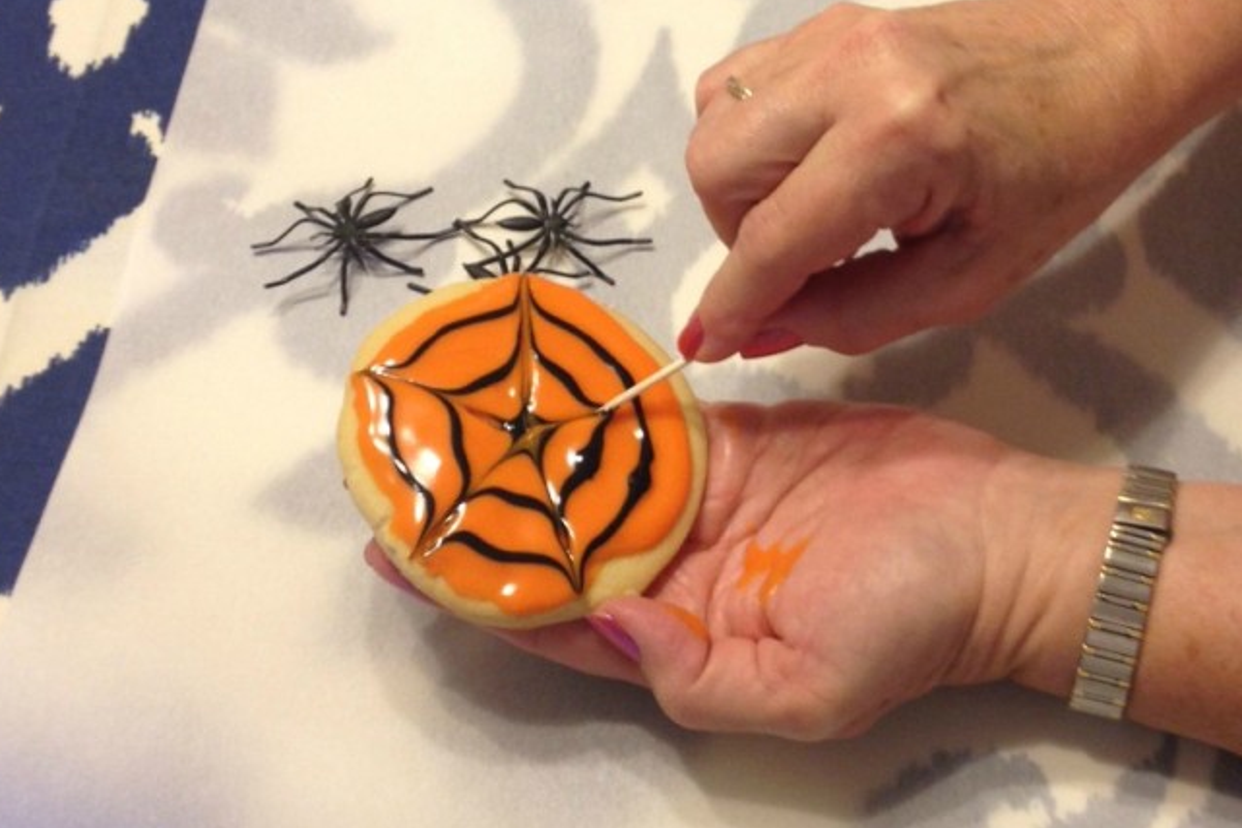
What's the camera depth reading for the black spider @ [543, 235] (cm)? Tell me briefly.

The distance from the camera to the black spider @ [543, 235] is 50.4 cm.

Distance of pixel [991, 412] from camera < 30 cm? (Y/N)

N

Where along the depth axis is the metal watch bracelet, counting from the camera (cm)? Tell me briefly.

From the lens, the metal watch bracelet is about 44.1 cm away.

